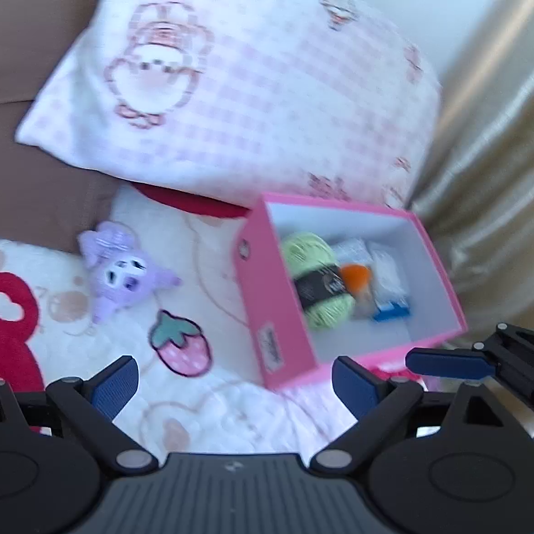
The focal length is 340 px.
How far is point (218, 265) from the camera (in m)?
0.44
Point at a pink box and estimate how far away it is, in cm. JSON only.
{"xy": [276, 296], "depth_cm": 34.9}
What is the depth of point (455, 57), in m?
0.57
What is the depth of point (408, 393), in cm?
8.6
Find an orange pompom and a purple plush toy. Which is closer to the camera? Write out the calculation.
Orange pompom: pixel (356, 276), depth ~ 43.3 cm
Purple plush toy: pixel (121, 274), depth ~ 35.1 cm
Comparison: 35.1 < 43.3
Closer to the camera: purple plush toy
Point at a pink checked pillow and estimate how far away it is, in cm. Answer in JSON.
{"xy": [251, 91], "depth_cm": 37.6}
